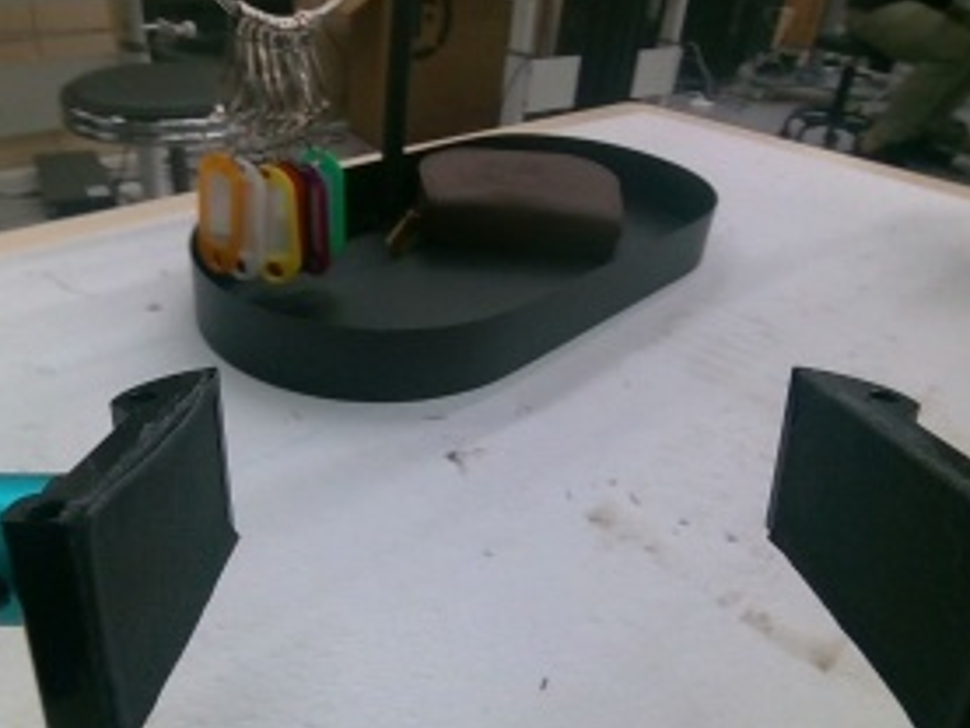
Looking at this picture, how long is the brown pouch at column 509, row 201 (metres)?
~0.101 metres.

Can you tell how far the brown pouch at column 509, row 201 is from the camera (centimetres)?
~38.0 centimetres.

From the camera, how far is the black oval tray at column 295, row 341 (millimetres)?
~263 millimetres.

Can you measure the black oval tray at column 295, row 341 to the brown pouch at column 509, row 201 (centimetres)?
~16.6 centimetres.

